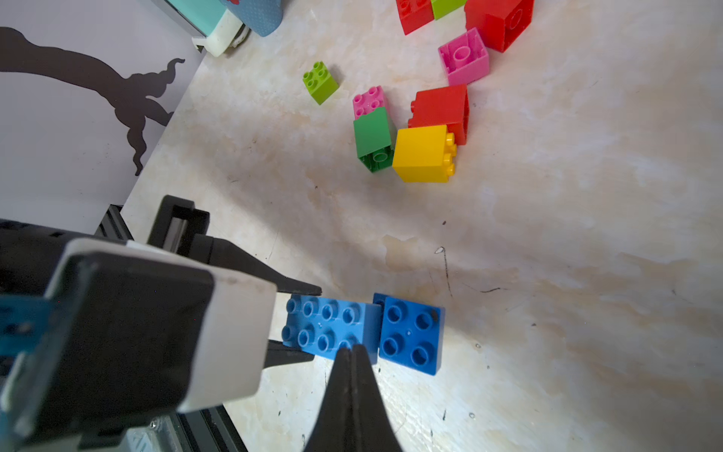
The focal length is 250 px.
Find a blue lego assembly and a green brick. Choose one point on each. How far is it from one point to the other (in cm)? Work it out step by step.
Blue lego assembly: at (327, 324), depth ≈ 15.4 cm
Green brick: at (375, 130), depth ≈ 22.3 cm
Offset across the image ≈ 13.6 cm
Depth offset = 22.3 - 15.4 = 6.9 cm
Total distance = √(offset across the image² + depth offset²) = √(13.6² + 6.9²) = 15.3 cm
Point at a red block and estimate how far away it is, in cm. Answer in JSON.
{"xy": [501, 17], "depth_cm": 19.5}
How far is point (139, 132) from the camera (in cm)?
52.7
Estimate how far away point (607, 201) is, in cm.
16.1
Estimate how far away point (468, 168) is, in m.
0.207
